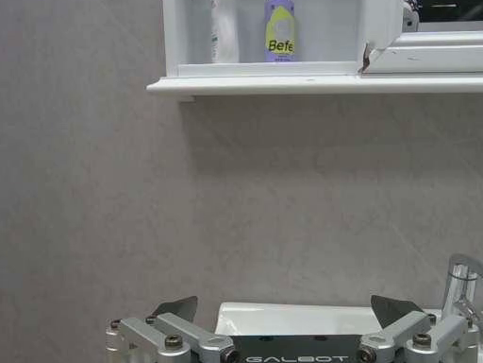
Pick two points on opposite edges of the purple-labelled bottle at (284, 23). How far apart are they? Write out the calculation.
Real size ≈ 4.4 cm
Endpoints: (265, 23), (295, 24)
Size in the image = √((295 − 265)² + (24 − 23)²) = 30 px
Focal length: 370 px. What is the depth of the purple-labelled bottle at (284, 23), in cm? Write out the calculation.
Depth = focal length × real size / size in the image = 370 × 4.4 / 30 = 54.3 cm
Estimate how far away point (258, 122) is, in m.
0.627
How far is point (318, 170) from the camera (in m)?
0.634
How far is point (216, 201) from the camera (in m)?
0.664
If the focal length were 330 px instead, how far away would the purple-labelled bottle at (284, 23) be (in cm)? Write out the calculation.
Depth = focal length × real size / size in the image = 330 × 4.4 / 30 = 48.4 cm
